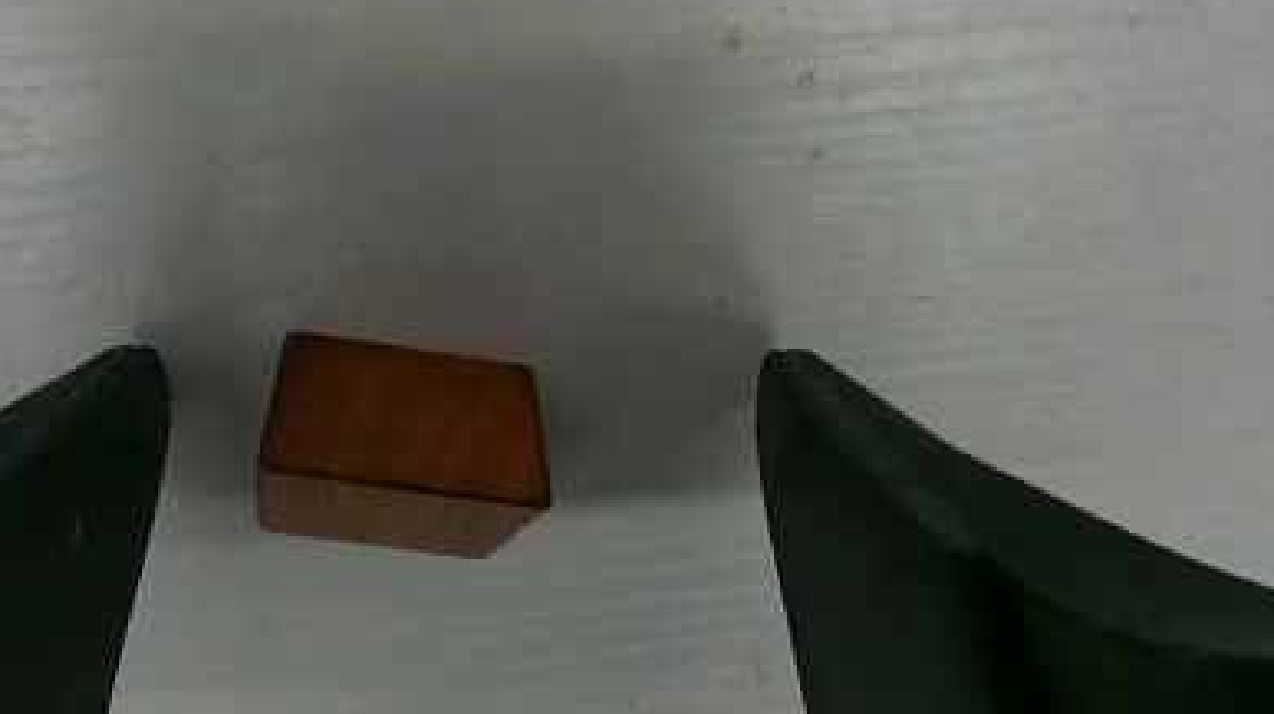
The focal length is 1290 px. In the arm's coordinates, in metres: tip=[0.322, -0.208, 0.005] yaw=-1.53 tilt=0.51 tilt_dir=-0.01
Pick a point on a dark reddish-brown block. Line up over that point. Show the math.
Dark reddish-brown block: at (403, 439)
Where the gripper would land: (447, 438)
Gap right in the image ≈ -0.005 m
Gap up in the image ≈ 0.003 m
Image right, in the arm's axes = (cos(yaw), sin(yaw)) = (cos(-1.53), sin(-1.53)) = (0.041, -0.999)
Image up, in the arm's axes = (-sin(yaw), cos(yaw)) = (0.999, 0.041)
Move = gap right × image right + gap up × image up = -0.005 × (0.041, -0.999) + 0.003 × (0.999, 0.041) = (0.003, 0.005) m
Goal = tip + move = (0.322, -0.208) + (0.003, 0.005) = (0.325, -0.203) m
Distance to move = √(0.003² + 0.005²) = 0.006 m
Lined up before moving (within 0.02 m)? 0.006 < 0.02, so yes
